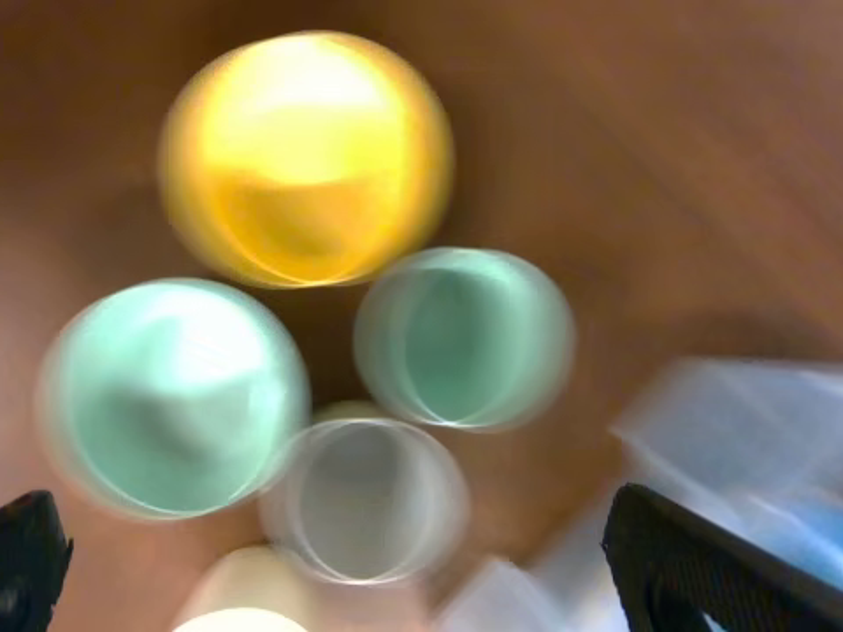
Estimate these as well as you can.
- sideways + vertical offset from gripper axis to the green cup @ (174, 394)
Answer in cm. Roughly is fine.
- Left 10 cm / down 11 cm
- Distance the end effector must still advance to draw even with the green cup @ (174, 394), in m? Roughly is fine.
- 0.21 m
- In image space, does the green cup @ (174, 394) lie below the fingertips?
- No
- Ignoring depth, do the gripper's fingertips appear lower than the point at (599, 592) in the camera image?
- No
